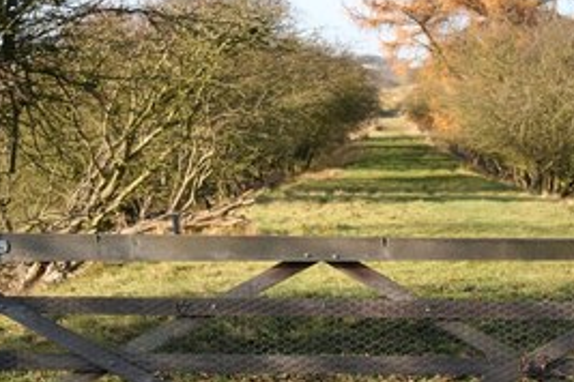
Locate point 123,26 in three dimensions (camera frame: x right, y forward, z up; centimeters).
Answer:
(-162, 1138, 163)

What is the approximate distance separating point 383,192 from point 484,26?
16.7 meters

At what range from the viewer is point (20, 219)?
18024 mm

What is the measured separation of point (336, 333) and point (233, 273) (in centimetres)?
578

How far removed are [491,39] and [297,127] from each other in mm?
12406

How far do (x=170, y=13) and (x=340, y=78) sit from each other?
107 ft

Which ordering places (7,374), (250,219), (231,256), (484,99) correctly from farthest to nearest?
(484,99)
(250,219)
(7,374)
(231,256)

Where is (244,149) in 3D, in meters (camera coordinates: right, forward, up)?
(-0.96, 25.77, 0.94)

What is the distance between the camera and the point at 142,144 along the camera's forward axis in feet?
54.9

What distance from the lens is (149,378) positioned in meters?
5.64

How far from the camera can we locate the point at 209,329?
9.99 m

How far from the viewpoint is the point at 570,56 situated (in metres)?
33.5

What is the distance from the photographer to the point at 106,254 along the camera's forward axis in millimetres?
5562

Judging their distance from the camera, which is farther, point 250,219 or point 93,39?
point 250,219

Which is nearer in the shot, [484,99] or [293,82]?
[293,82]

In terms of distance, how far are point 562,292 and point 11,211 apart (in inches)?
380

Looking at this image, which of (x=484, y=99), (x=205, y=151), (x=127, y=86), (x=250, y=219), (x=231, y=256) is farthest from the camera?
(x=484, y=99)

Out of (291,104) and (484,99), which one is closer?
(291,104)

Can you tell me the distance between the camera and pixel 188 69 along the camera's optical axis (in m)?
16.1

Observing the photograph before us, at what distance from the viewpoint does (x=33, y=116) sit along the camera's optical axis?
1038cm

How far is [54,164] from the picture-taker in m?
16.1

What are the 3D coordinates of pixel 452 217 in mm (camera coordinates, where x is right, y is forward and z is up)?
(4181, 28830, -678)

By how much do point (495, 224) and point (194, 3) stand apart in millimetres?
14862
